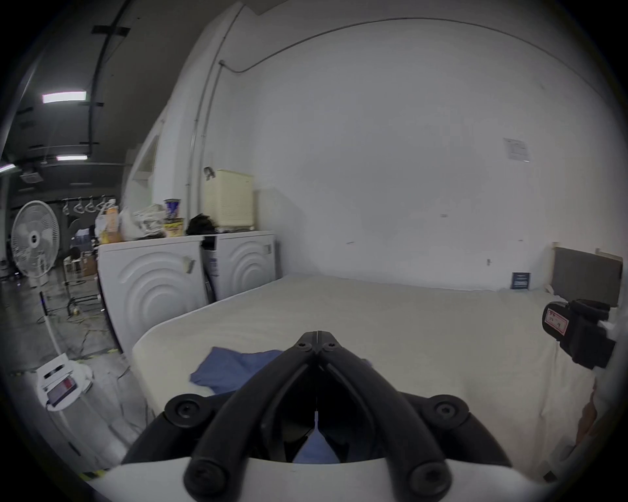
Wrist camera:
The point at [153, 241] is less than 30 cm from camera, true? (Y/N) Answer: N
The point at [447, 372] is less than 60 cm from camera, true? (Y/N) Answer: Y
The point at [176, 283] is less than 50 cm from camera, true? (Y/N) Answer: N
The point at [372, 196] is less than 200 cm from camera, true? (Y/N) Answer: Y
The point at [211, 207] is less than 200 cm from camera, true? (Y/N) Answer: Y
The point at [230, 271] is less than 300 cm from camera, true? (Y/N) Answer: Y
